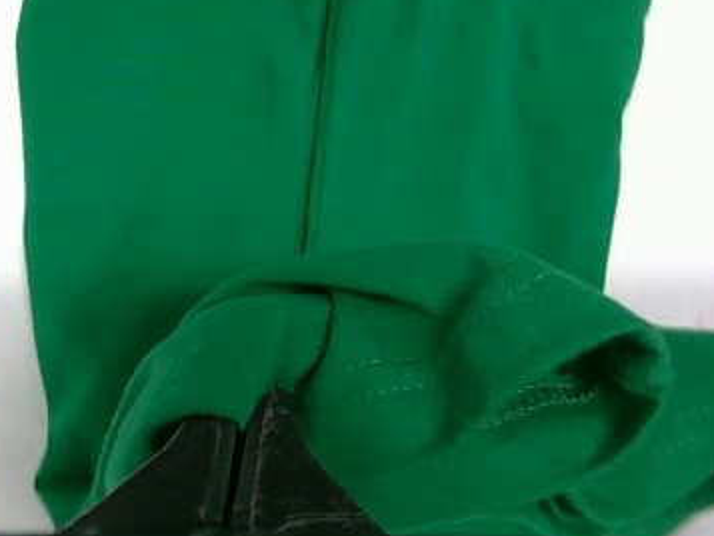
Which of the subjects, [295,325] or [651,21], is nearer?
[295,325]

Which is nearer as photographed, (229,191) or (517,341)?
(517,341)

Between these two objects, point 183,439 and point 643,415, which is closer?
point 183,439

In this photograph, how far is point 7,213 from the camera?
226 millimetres

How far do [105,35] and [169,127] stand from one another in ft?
0.10

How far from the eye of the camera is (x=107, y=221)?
23.1 centimetres

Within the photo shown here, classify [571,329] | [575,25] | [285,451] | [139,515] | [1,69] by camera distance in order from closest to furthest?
[139,515], [285,451], [571,329], [1,69], [575,25]

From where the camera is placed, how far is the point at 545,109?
0.905ft

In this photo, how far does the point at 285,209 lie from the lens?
0.24m

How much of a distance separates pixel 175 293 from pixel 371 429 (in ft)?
0.37

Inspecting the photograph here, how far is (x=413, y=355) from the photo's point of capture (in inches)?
5.79

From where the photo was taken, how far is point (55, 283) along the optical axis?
9.00 inches

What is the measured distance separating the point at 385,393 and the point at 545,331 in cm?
3.0

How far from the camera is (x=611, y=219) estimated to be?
289 mm

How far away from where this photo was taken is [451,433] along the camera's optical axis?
0.459 feet

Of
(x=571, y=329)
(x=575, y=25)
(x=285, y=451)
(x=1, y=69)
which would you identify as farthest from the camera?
(x=575, y=25)

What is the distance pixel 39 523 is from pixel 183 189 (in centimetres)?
11.6

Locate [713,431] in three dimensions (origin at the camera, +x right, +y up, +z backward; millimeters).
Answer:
(71, -33, -163)

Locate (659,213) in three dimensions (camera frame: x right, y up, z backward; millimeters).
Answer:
(110, 20, -300)

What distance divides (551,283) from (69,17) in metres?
0.16

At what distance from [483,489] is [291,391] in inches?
1.51

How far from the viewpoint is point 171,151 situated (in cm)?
23.5

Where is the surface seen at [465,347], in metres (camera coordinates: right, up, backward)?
(0.019, -0.014, -0.143)
